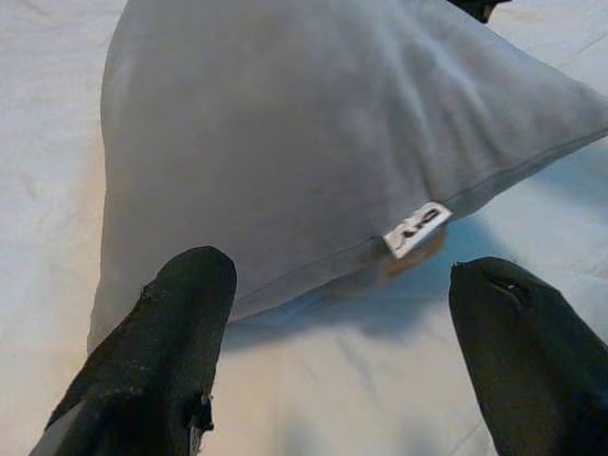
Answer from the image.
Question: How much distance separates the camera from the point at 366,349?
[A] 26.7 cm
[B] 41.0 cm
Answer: A

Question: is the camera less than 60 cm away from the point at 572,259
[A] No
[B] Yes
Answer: B

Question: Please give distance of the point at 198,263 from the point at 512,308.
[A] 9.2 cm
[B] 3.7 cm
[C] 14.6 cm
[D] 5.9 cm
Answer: D

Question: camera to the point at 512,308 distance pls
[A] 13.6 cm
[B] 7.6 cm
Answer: B

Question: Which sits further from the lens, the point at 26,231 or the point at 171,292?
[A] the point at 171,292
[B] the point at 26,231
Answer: B

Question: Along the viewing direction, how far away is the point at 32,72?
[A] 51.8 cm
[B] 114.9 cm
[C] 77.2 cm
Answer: A

